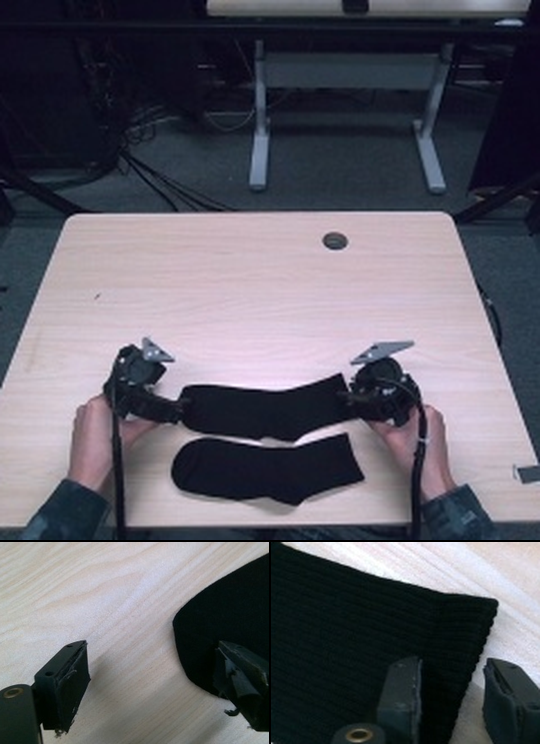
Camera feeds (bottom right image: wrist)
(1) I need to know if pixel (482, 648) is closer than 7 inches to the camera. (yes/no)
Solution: yes
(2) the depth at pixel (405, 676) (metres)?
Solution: 0.084 metres
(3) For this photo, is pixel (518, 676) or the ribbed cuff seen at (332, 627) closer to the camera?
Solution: pixel (518, 676)
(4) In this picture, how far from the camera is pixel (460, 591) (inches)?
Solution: 5.1 inches
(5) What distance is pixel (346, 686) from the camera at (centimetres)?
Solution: 9.9 centimetres
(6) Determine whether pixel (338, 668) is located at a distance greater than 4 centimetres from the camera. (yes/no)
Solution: yes
